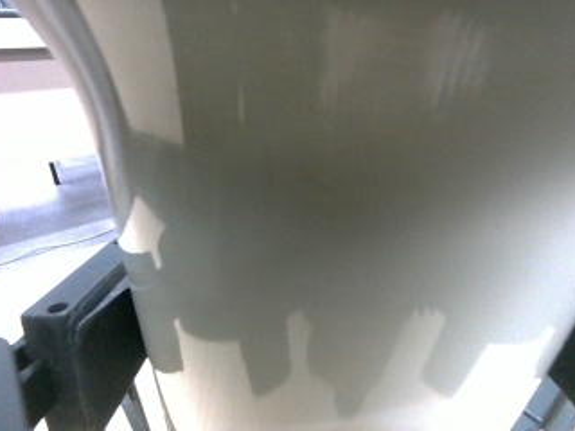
Operator: Say the depth of the surface at (x=96, y=173).
A: 0.97 metres
B: 2.13 metres
C: 0.20 metres
D: 0.44 metres
Robot: B: 2.13 metres
Operator: camera to the surface at (x=61, y=227) distance pls
A: 0.80 metres
B: 0.39 metres
C: 0.19 metres
D: 1.66 metres
Robot: D: 1.66 metres
Operator: Given the surface at (x=96, y=236) and the surface at (x=47, y=108), return the one farther from the camera.
A: the surface at (x=96, y=236)
B: the surface at (x=47, y=108)
Robot: A: the surface at (x=96, y=236)
Operator: Find the distance between the surface at (x=33, y=43) and the camera.
A: 2.31 metres
B: 1.20 metres
C: 4.43 metres
Robot: B: 1.20 metres
Operator: What distance is there between the surface at (x=26, y=119) and the surface at (x=96, y=173)?
A: 0.49 metres
B: 0.16 metres
C: 0.86 metres
D: 0.28 metres
Robot: C: 0.86 metres
